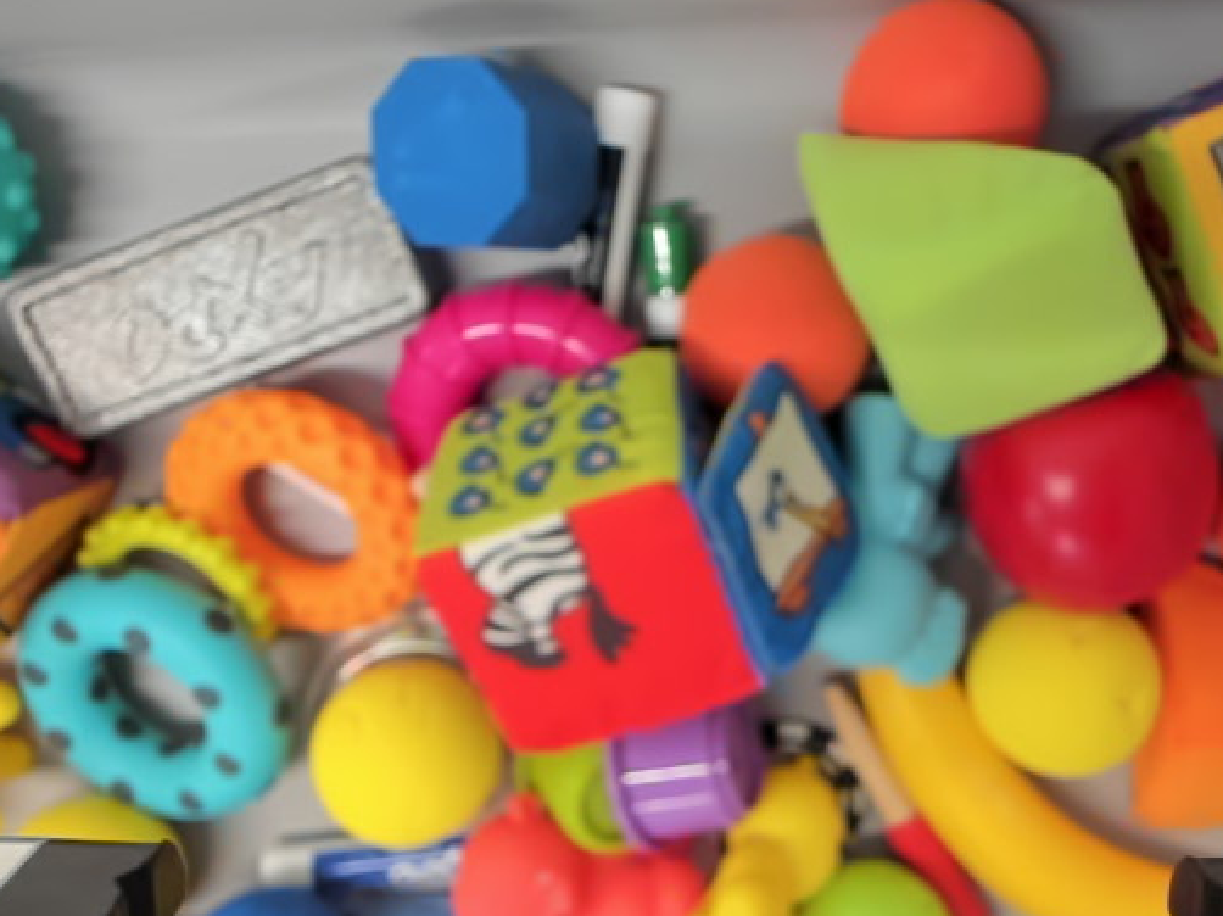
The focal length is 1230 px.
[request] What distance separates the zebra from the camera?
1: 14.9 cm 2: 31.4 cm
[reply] 2
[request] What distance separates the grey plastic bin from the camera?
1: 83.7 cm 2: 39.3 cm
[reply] 2
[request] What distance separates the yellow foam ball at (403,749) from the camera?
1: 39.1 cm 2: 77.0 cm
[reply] 1
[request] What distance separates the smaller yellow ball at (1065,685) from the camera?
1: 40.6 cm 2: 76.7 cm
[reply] 1
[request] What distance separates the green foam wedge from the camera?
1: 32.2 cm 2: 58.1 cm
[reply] 1
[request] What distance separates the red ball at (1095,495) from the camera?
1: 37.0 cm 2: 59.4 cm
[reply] 1
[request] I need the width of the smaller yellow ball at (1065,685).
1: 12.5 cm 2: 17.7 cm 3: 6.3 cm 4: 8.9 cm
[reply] 3
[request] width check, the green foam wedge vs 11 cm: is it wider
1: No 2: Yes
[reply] 1
